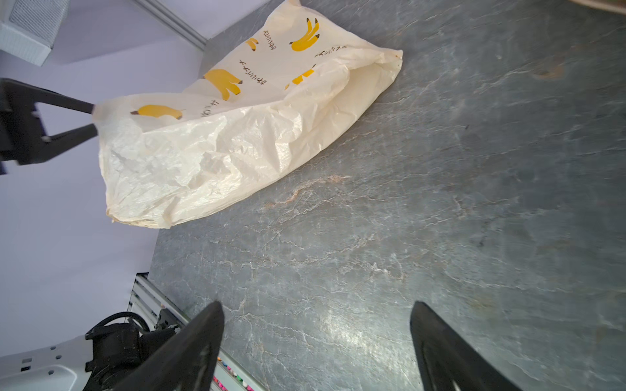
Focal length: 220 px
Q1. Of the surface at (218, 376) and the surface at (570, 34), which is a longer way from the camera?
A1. surface at (218, 376)

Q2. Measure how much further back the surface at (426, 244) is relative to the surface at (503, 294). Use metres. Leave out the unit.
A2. 0.043

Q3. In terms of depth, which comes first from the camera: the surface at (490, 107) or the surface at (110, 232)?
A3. surface at (490, 107)

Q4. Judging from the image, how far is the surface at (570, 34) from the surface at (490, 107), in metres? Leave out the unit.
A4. 0.082

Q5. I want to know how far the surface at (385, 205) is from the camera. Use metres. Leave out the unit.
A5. 0.272

